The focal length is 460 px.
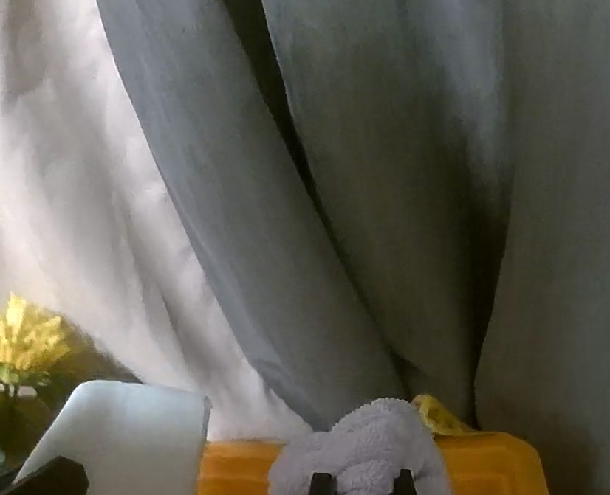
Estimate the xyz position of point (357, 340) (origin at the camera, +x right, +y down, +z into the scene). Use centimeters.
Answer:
(3.2, 5.7, 27.4)

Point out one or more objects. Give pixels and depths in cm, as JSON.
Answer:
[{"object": "orange bin", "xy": [501, 484], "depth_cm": 20.1}, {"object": "rolled light grey fluffy towel", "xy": [360, 440], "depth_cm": 11.1}]

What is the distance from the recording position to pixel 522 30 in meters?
0.160

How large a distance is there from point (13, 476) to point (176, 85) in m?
0.209

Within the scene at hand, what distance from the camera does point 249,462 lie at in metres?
0.253

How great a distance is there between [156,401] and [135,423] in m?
0.012

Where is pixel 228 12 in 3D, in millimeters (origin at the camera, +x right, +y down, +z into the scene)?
(-45, -135, 229)

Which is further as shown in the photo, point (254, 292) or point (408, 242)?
point (254, 292)

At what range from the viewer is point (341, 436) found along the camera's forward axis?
116 millimetres

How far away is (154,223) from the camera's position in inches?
14.29

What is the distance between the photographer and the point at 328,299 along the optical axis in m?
0.263

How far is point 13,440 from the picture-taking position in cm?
27.6

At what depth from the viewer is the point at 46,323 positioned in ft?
1.044

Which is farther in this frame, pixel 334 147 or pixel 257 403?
pixel 257 403

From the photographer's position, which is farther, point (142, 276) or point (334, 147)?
point (142, 276)

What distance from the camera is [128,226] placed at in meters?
0.346

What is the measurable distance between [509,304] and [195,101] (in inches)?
7.78
